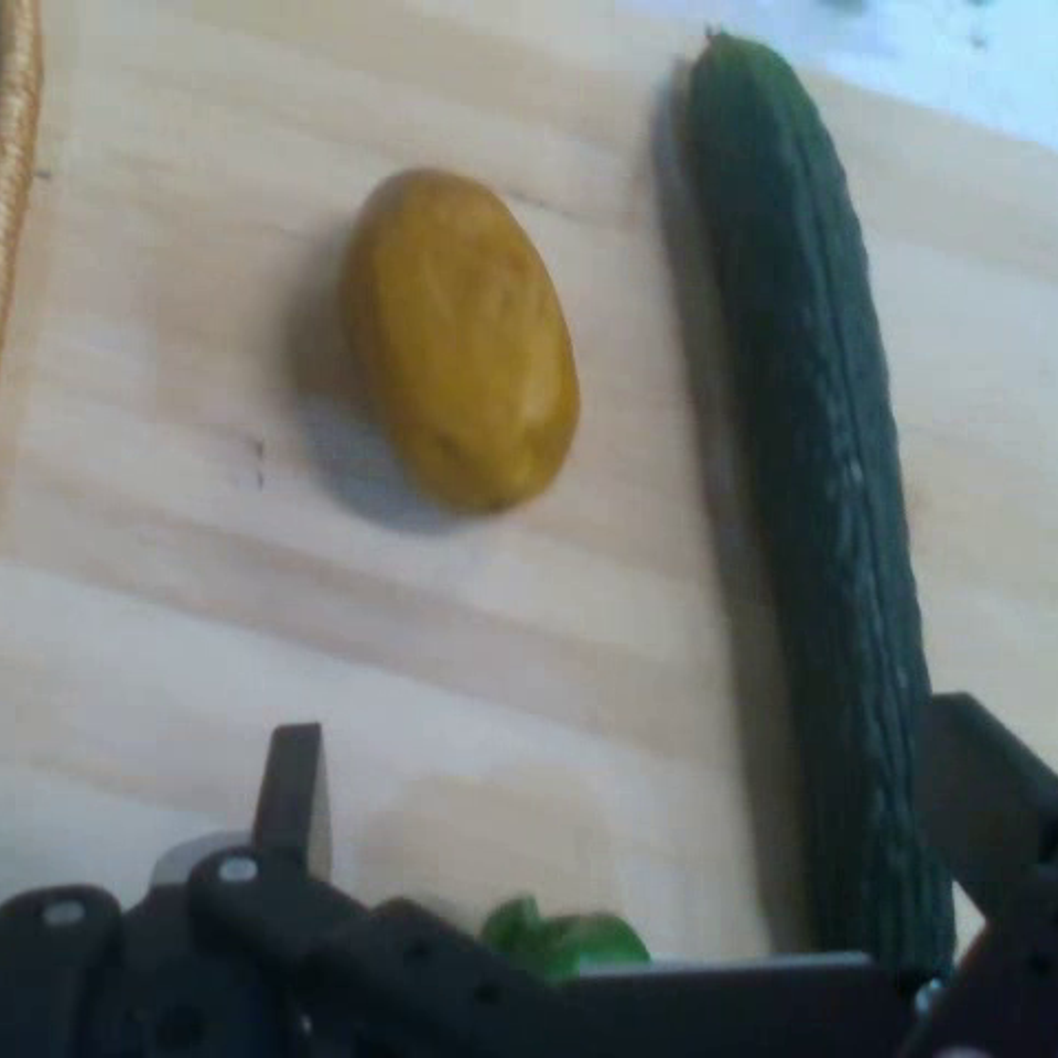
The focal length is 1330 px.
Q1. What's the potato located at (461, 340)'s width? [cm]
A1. I'd say 5.2 centimetres.

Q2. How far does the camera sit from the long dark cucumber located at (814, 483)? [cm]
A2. About 34.9 centimetres.

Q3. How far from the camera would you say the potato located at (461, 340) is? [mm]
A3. 322 millimetres.

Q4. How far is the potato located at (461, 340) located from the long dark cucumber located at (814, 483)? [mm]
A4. About 103 millimetres apart.

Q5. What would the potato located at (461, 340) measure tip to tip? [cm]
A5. around 9.0 centimetres

